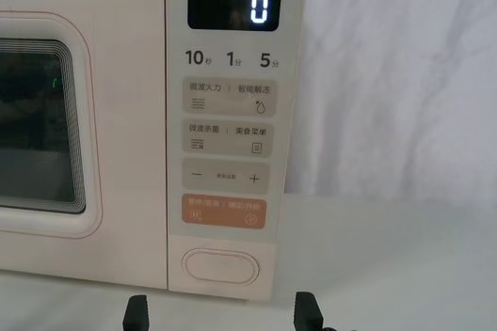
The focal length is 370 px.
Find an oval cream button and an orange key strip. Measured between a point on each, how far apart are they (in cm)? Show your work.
Oval cream button: at (221, 266), depth ≈ 27.8 cm
Orange key strip: at (225, 212), depth ≈ 25.9 cm
Offset in the image plane ≈ 4.2 cm
Depth offset = 27.8 - 25.9 = 1.9 cm
Straight-line distance = √(offset in the image plane² + depth offset²) = √(4.2² + 1.9²) = 4.6 cm
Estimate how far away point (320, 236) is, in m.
0.405
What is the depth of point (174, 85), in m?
0.232
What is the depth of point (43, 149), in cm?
26.9
